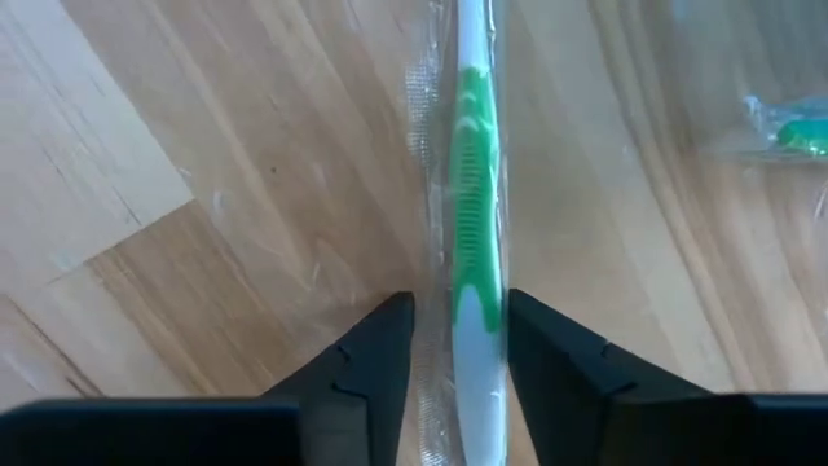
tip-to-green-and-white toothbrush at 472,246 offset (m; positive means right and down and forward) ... 0.000, -0.021, -0.011
